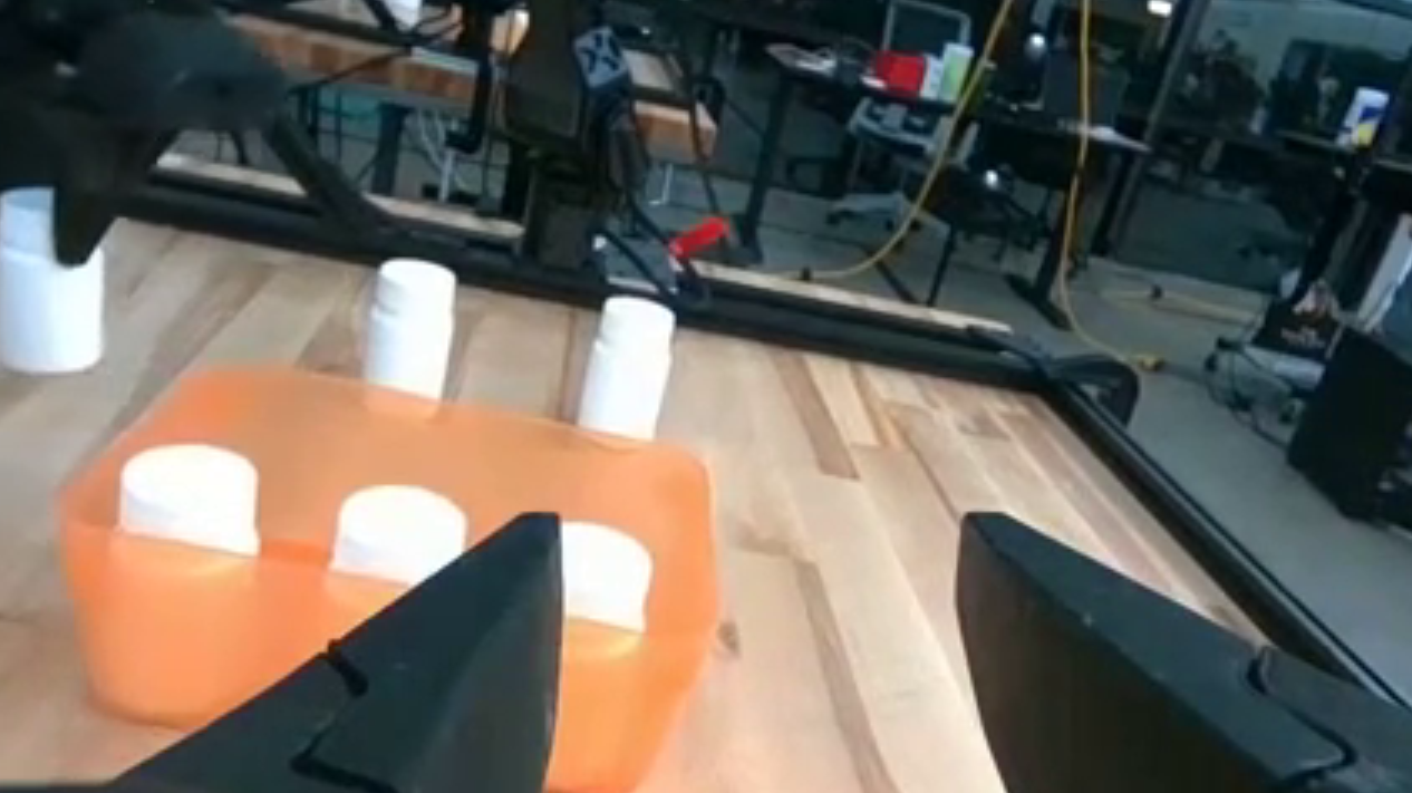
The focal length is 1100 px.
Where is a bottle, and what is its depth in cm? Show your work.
Pixel: (634, 346)
Edge pixels: (589, 357), (667, 376)
Size in the image = √((667 - 589)² + (376 - 357)²) = 80 px
Real size ≈ 4.0 cm
Depth = focal length × real size / size in the image = 1100 × 4.0 / 80 = 55.0 cm
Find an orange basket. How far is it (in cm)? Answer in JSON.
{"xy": [202, 620], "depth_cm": 29.4}
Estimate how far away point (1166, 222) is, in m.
4.186
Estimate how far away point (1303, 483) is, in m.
3.069
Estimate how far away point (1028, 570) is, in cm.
9.2
